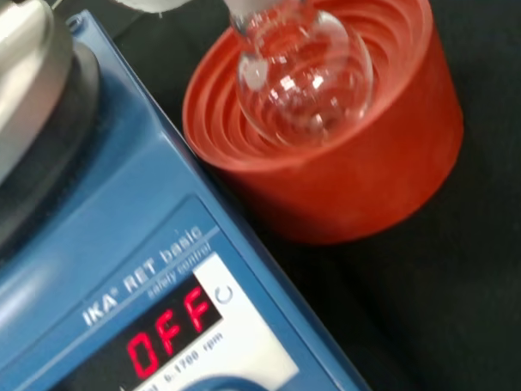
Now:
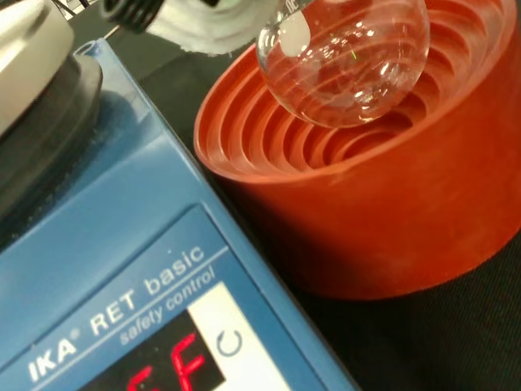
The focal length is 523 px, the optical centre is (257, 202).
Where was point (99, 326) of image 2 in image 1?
[131, 286]
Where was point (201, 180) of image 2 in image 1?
[195, 174]
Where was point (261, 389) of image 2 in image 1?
[246, 324]
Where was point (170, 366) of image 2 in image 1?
[184, 310]
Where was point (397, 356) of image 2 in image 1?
[346, 287]
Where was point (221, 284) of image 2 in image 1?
[215, 254]
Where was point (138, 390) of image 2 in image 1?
[164, 327]
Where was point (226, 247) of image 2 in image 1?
[216, 227]
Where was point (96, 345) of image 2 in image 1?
[131, 299]
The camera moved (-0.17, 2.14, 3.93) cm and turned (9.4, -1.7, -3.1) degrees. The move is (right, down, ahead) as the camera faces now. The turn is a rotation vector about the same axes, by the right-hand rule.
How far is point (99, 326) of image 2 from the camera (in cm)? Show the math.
Same point in image 1: (131, 286)
Lens distortion: small
With the camera's turn undone = (131, 286) rotated by (-9.4, 1.7, 3.1) degrees = (136, 369)
Shift in y = 369 - 326 = 43 px
Pixels from centre = 369 - 202 = 167 px
Depth = (focal length * move down - pixels from centre * move ahead) / shift = (523 * 2.14 - 167 * 3.93) / 43 = (1119.22 - 656.31) / 43 = 462.91 / 43 = 10.8 cm
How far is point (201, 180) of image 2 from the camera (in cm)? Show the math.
Same point in image 1: (195, 174)
Lens distortion: small
With the camera's turn undone = (195, 174) rotated by (-9.4, 1.7, 3.1) degrees = (210, 257)
Shift in y = 257 - 180 = 77 px
Pixels from centre = 257 - 202 = 55 px
Depth = (focal length * move down - pixels from centre * move ahead) / shift = (523 * 2.14 - 55 * 3.93) / 77 = (1119.22 - 216.15) / 77 = 903.07 / 77 = 11.7 cm
